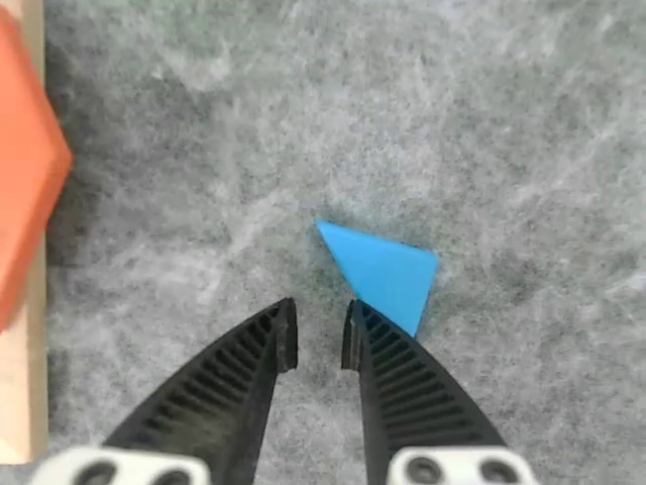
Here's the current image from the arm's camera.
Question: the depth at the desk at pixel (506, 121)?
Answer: Roughly 123 millimeters

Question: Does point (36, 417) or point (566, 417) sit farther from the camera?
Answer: Point (566, 417)

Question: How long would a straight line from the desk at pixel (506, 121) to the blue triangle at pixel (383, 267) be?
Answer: Roughly 51 millimeters

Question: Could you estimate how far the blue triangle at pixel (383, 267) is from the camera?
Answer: Roughly 122 millimeters

